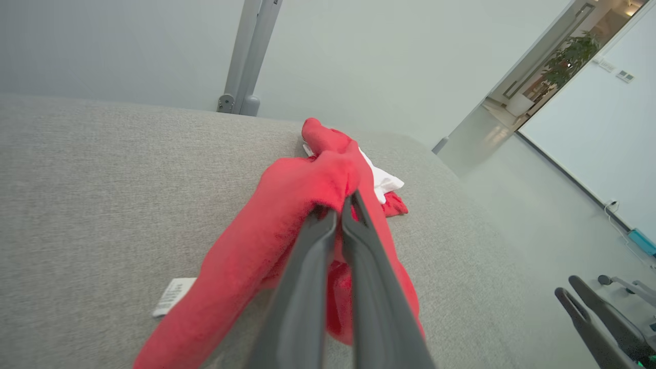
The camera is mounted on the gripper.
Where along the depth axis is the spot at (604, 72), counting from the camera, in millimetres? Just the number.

2614

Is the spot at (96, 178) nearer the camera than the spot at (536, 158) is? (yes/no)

Yes.

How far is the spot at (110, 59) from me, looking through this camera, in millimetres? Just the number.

461

